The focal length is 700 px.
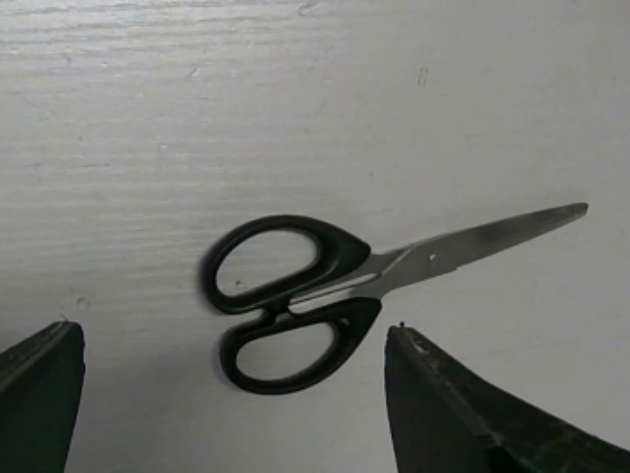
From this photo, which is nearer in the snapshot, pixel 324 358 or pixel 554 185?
pixel 324 358

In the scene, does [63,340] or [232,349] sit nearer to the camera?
[63,340]

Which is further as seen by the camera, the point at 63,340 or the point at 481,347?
the point at 481,347

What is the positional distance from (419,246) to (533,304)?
0.198 feet

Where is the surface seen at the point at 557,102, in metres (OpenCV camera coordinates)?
(0.092, -0.051, 0.278)

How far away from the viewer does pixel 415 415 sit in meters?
0.119

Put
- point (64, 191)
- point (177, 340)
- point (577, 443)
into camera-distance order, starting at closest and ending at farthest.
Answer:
point (577, 443), point (64, 191), point (177, 340)

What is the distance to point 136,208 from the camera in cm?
22.8

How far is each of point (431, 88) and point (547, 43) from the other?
0.051 meters

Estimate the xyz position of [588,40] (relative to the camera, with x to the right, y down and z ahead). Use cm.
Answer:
(10.4, -7.5, 27.8)

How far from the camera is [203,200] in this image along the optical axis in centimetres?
23.6

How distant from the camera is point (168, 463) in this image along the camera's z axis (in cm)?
24.6

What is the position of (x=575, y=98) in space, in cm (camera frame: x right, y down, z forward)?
(10.0, -5.3, 28.0)

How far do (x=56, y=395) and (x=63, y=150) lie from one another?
0.366 feet

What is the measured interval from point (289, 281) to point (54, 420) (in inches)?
5.07

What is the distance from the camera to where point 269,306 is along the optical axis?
0.245 meters

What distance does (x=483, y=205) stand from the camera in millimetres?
274

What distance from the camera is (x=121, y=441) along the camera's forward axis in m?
0.239

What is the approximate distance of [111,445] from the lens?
23.8 centimetres

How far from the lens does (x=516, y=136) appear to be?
27.4 centimetres

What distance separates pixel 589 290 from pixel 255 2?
0.179 metres

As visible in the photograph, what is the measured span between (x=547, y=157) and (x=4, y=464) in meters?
0.234

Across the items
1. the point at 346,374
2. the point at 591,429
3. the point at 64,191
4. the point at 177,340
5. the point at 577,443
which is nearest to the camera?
the point at 577,443
